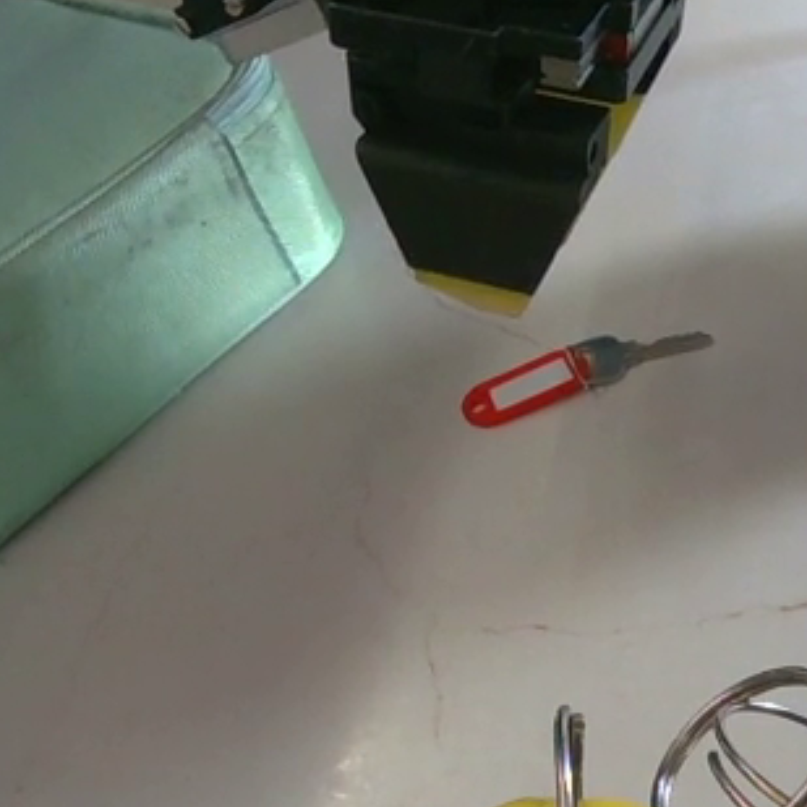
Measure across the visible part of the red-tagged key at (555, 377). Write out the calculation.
Actual size ~ 7.9 cm
Edge pixels: (462, 411), (666, 337)
Size in pixels = sqrt((666 - 462)**2 + (411 - 337)**2) = 217 px
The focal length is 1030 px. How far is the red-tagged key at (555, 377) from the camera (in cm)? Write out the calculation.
Depth = focal length * actual size / size in pixels = 1030 * 7.9 / 217 = 37.5 cm
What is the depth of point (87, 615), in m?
0.35
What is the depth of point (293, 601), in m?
0.33
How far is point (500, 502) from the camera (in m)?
0.34
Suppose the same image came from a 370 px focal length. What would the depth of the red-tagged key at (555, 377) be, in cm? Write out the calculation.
Depth = focal length * actual size / size in pixels = 370 * 7.9 / 217 = 13.5 cm
